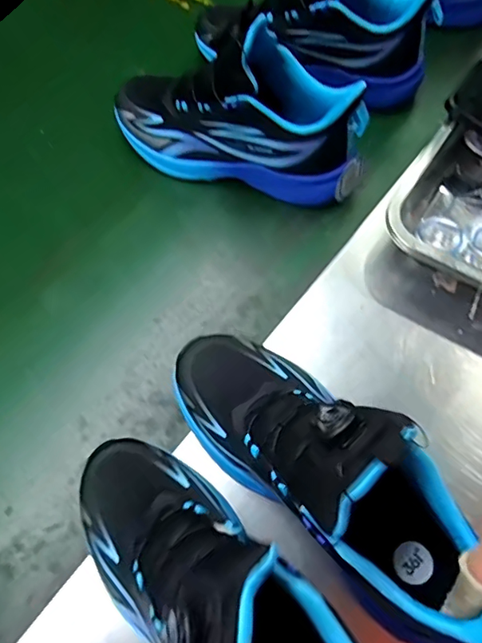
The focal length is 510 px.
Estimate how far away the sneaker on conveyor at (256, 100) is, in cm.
52.8
